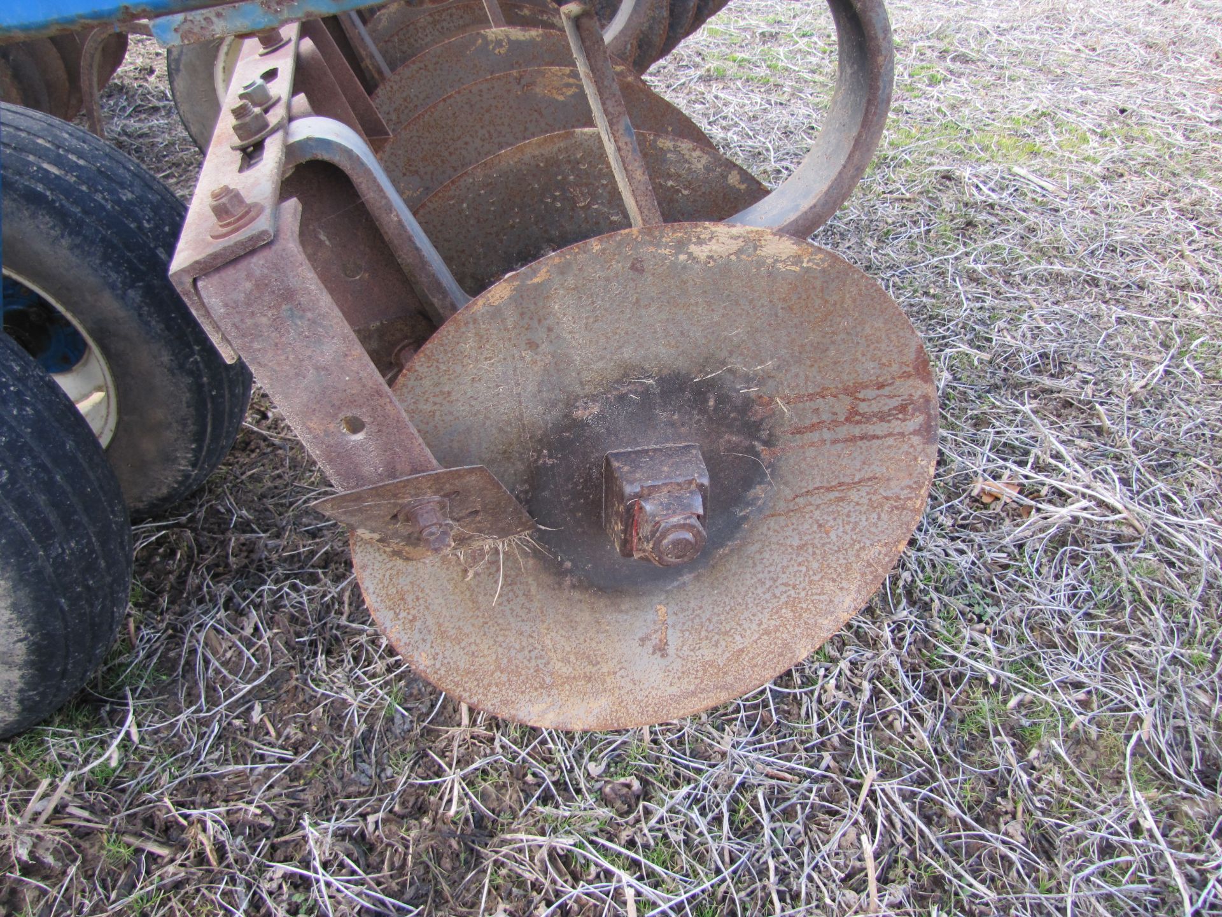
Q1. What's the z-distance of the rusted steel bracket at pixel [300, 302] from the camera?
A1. Roughly 76.4 centimetres

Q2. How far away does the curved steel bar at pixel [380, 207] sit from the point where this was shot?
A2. Roughly 94.3 centimetres

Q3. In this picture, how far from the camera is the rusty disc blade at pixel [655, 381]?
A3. Roughly 92.8 centimetres

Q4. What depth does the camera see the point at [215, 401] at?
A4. Roughly 118.5 centimetres

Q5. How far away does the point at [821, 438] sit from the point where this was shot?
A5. Roughly 97.2 centimetres

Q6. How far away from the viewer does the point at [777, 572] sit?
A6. Roughly 100.8 centimetres

